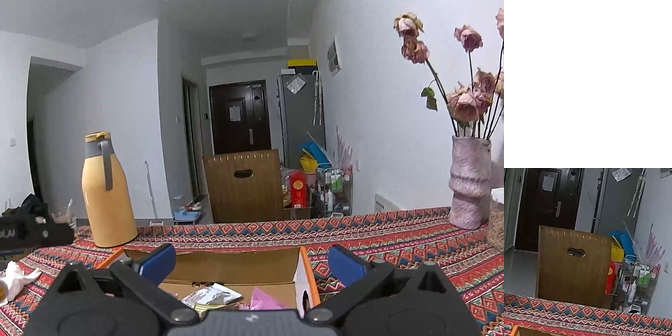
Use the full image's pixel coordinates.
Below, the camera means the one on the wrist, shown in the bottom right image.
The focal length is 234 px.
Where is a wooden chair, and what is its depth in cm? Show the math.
Position in the image: (573, 269)
Opposite edges: (538, 262), (610, 272)
Size in pixels = √((610 - 538)² + (272 - 262)²) = 73 px
True size ≈ 38.1 cm
Depth = focal length · true size / size in pixels = 234 · 38.1 / 73 = 122.1 cm
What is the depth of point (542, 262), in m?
1.12
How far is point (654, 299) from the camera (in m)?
1.98
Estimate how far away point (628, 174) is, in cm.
267.2
